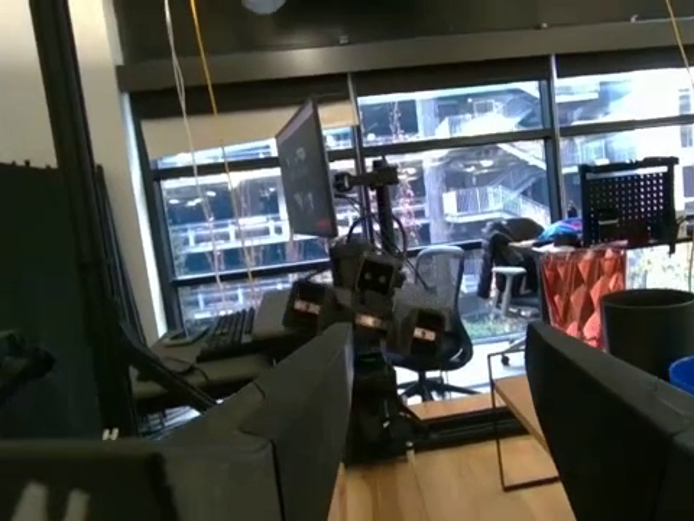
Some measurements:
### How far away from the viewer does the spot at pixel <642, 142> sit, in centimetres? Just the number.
360.9

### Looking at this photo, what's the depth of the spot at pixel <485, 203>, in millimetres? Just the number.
3630

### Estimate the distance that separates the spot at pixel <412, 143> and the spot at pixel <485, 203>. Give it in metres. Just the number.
0.737

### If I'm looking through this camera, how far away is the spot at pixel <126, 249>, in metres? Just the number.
3.493

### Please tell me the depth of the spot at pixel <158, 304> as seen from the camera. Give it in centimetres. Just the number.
359.4

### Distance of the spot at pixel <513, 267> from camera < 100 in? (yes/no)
no

